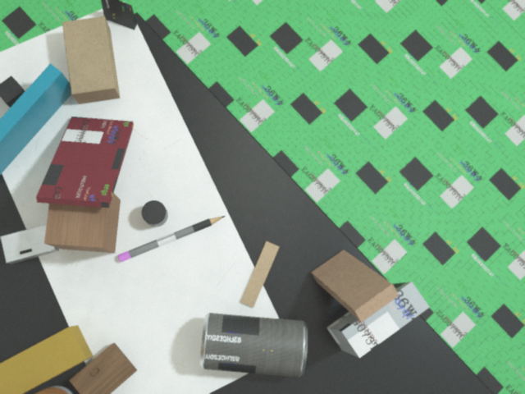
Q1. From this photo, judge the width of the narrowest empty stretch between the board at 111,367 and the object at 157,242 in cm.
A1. roughly 9.8 cm

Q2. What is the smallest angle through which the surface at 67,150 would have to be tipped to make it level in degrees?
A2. roughly 41°

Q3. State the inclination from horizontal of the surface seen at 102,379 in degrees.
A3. roughly 0°

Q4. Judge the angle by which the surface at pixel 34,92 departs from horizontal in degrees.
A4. roughly 0°

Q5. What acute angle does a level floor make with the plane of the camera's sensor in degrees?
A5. roughly 10°

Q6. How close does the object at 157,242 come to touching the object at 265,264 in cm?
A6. roughly 6.1 cm

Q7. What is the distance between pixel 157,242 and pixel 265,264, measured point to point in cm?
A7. roughly 13.8 cm

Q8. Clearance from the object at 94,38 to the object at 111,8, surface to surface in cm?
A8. roughly 1.1 cm

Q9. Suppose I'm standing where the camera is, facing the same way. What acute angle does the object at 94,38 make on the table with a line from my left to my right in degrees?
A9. roughly 80°

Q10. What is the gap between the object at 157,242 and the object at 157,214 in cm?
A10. roughly 1.4 cm

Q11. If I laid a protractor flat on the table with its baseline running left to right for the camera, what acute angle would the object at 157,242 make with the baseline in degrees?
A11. roughly 23°

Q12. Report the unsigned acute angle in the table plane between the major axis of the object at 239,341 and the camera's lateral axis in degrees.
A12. roughly 5°

